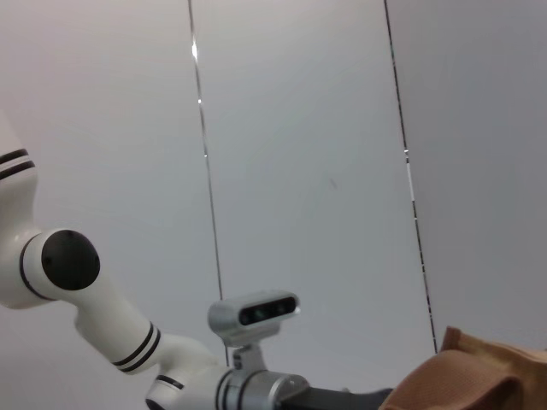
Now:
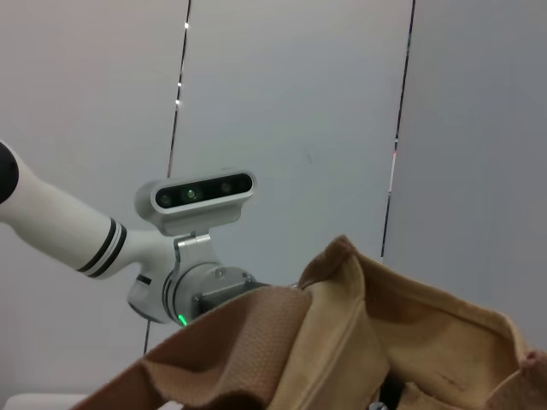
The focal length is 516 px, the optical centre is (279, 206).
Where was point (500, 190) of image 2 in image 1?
[513, 165]
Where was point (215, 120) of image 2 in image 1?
[243, 170]
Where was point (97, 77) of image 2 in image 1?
[135, 160]
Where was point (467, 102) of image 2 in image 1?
[460, 97]
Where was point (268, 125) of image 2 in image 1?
[290, 164]
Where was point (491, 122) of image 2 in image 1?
[487, 109]
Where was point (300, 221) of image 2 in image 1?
[340, 241]
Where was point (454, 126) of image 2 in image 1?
[454, 122]
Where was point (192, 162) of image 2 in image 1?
[232, 212]
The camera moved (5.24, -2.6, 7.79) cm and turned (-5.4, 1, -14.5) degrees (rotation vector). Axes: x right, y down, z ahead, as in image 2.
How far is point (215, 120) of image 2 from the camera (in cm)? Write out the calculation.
Same point in image 1: (243, 170)
Lens distortion: small
Corrected for the turn = (243, 170) rotated by (5.4, -1, 14.5) degrees = (250, 112)
Disparity in x = 250 - 215 = 35 px
Pixels from centre = 250 - 279 = -29 px
Depth = (focal length * move right - pixels from centre * move ahead) / disparity = (516 * 5.24 - (-29) * 7.79) / 35 = (2703.84 - (-225.91)) / 35 = 2929.75 / 35 = 83.7 cm
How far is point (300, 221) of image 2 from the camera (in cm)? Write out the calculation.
Same point in image 1: (340, 241)
Lens distortion: small
Corrected for the turn = (340, 241) rotated by (5.4, -1, 14.5) degrees = (326, 206)
Disparity in x = 326 - 300 = 26 px
Pixels from centre = 326 - 279 = 47 px
Depth = (focal length * move right - pixels from centre * move ahead) / disparity = (516 * 5.24 - 47 * 7.79) / 26 = (2703.84 - 366.13) / 26 = 2337.71 / 26 = 89.9 cm
